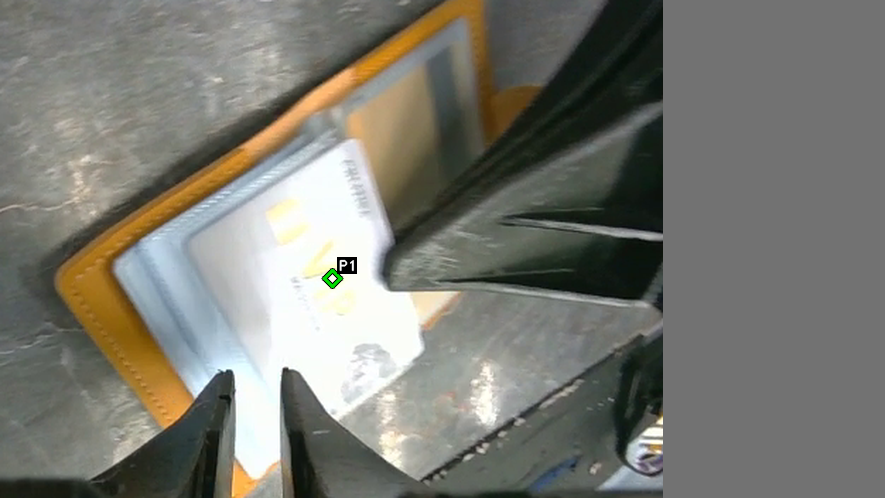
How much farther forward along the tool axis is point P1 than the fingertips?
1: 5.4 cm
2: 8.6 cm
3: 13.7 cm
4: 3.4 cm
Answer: 4: 3.4 cm
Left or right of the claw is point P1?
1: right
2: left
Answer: 1: right
